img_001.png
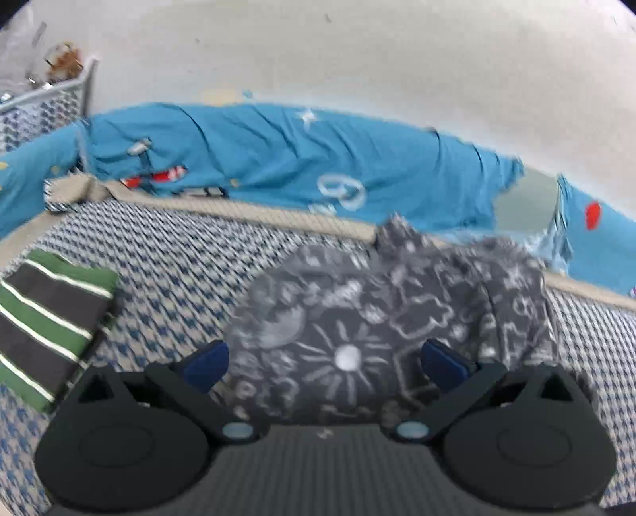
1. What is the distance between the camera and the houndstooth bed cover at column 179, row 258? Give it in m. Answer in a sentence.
It's about 0.354 meters away.
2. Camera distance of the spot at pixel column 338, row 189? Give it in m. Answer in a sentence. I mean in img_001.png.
It's 0.442 meters away.
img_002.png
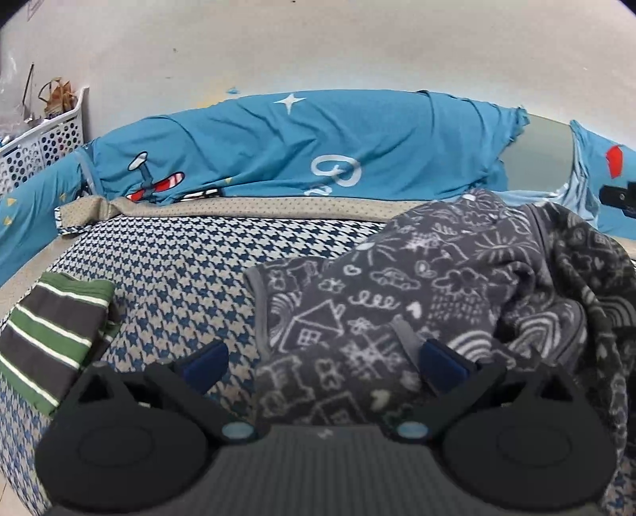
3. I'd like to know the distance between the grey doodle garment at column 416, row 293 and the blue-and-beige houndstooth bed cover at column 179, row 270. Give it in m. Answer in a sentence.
It's about 0.287 meters.
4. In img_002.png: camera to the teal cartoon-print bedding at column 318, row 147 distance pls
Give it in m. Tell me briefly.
Around 0.405 meters.
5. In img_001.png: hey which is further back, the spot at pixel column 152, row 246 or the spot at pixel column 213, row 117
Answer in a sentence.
The spot at pixel column 213, row 117 is farther.
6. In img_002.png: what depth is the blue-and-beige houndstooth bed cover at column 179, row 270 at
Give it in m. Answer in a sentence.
The depth is 0.345 meters.
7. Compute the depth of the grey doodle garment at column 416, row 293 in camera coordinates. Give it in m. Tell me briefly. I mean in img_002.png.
Roughly 0.210 meters from the viewpoint.
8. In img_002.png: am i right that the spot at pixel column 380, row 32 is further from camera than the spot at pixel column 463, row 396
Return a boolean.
true
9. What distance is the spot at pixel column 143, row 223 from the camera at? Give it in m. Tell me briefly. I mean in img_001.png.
Roughly 0.413 meters.
